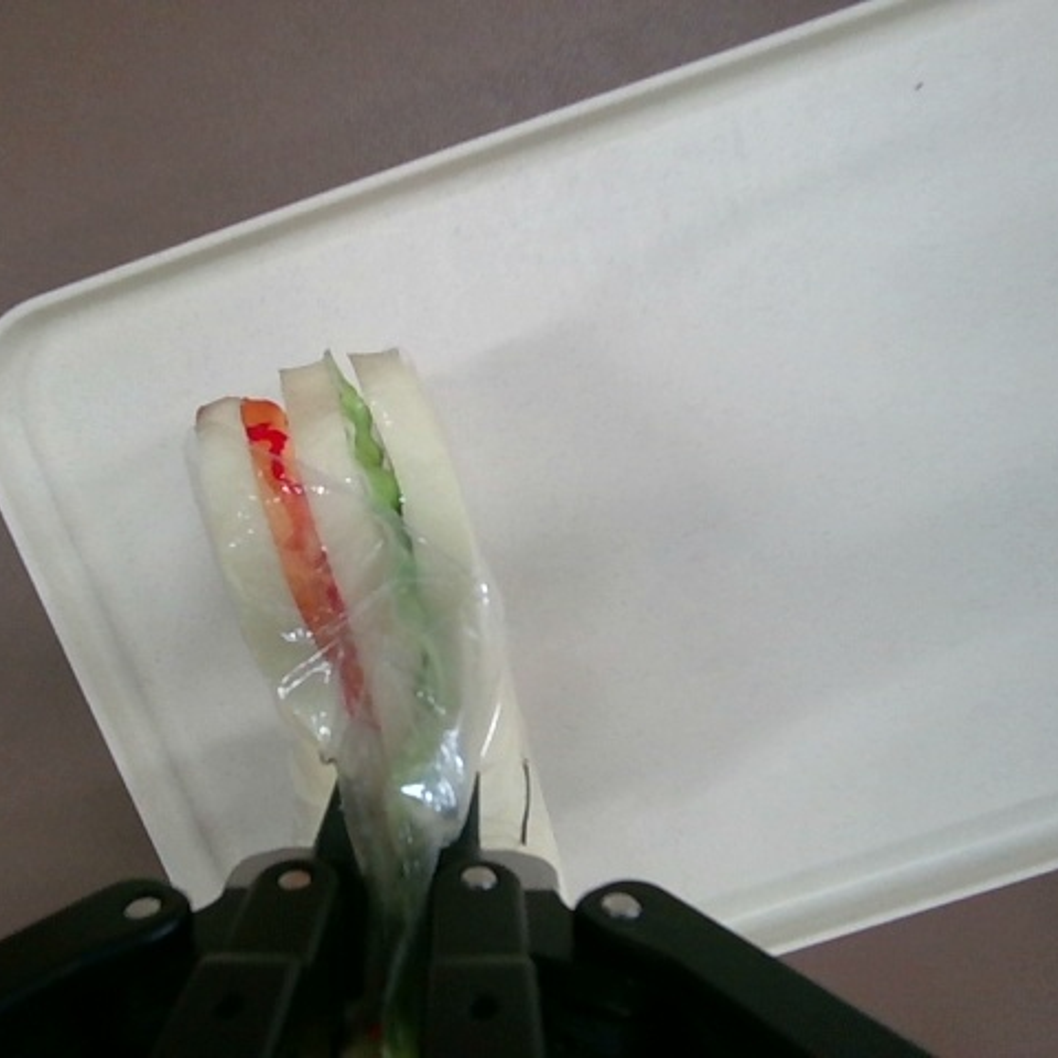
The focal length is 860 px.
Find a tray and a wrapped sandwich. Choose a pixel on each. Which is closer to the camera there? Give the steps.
Tray: at (825, 441), depth ≈ 25.4 cm
Wrapped sandwich: at (347, 616), depth ≈ 15.0 cm
Comparison: 15.0 < 25.4
Closer to the camera: wrapped sandwich
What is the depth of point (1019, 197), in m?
0.241
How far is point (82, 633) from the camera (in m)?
0.258
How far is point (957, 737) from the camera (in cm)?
27.4
